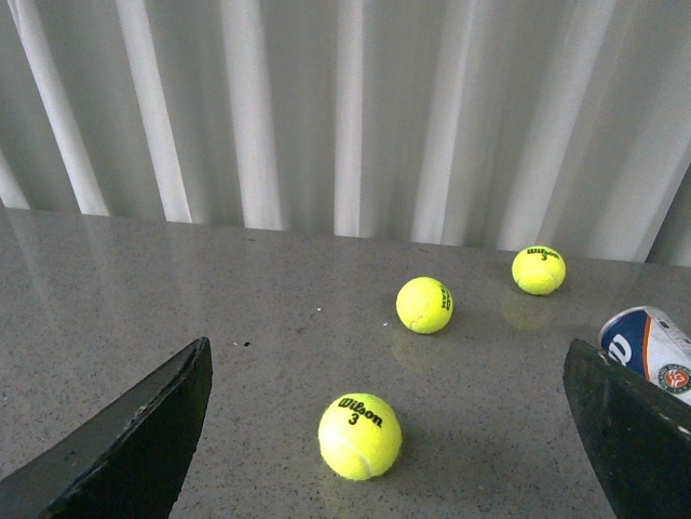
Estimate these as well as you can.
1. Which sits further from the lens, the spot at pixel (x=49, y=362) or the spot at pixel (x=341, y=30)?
The spot at pixel (x=341, y=30).
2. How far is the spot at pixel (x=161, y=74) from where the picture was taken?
0.606 m.
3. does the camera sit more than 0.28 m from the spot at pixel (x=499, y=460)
Yes.
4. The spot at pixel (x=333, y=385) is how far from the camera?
0.439 m.
